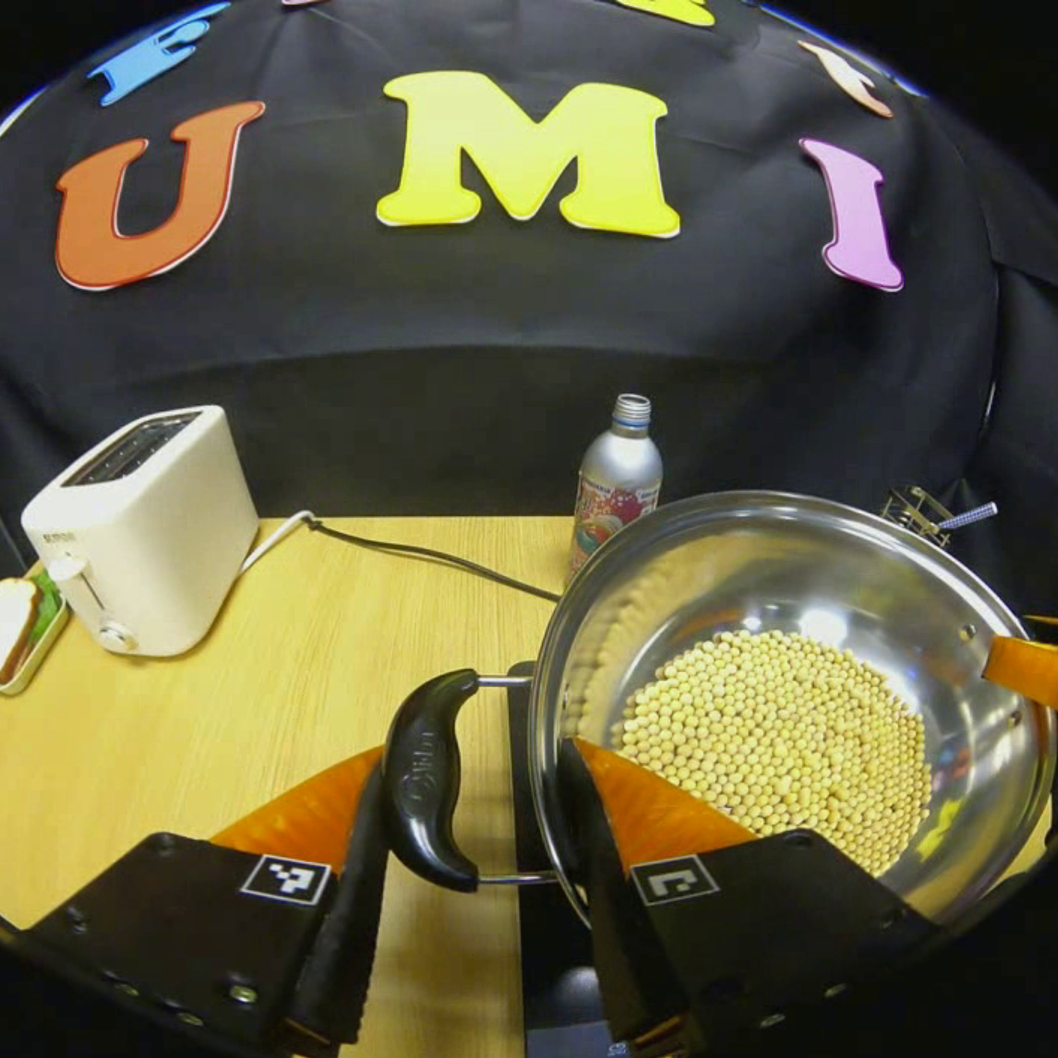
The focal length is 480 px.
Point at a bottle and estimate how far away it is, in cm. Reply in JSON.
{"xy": [621, 473], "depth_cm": 30.3}
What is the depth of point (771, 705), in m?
0.189
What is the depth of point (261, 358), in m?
0.469
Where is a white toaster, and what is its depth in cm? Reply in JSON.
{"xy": [142, 521], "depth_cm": 26.3}
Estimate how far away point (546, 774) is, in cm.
11.6
